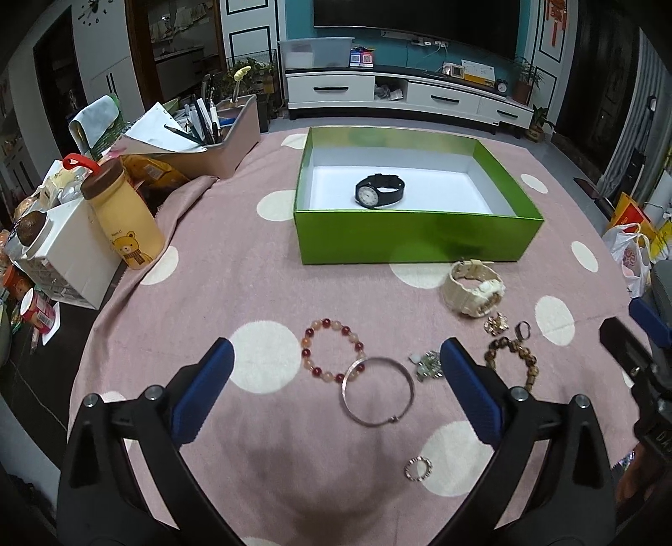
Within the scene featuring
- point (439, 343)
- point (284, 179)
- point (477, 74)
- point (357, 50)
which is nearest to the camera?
point (439, 343)

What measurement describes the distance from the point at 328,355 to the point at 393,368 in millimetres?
57

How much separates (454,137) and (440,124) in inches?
67.02

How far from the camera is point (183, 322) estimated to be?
229 mm

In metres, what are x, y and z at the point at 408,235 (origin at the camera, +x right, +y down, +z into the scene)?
(0.070, -0.030, 0.240)

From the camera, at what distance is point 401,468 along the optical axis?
0.150 meters

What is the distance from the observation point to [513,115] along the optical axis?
149.4 cm

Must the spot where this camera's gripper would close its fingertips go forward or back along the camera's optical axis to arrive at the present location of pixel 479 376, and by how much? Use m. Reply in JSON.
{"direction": "back", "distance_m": 0.053}

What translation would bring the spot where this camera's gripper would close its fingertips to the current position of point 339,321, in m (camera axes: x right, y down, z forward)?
(0.003, 0.016, 0.103)

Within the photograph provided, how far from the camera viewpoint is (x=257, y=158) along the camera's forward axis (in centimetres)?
42.6

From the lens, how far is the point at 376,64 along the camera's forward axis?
152.9 cm

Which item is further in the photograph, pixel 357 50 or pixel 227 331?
pixel 357 50

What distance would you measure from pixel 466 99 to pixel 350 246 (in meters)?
1.977

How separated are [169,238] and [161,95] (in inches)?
103.65

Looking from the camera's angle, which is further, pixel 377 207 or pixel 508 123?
pixel 508 123

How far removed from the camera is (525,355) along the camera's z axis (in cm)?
19.5

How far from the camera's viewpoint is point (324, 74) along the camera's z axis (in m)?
1.370

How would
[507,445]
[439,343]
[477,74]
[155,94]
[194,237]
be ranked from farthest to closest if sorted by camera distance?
[155,94], [477,74], [194,237], [439,343], [507,445]

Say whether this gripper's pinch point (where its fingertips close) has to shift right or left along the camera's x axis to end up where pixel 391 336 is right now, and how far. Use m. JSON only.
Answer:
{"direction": "right", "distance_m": 0.051}

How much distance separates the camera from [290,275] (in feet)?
0.876

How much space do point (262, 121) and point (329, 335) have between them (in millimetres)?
1675

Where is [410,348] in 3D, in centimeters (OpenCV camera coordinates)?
(6.7, 7.4, 21.6)

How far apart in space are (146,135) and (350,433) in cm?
52.5

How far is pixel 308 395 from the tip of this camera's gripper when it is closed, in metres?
0.096

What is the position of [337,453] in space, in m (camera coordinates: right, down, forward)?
(0.001, 0.144, 0.161)

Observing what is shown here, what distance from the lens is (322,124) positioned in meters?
1.565
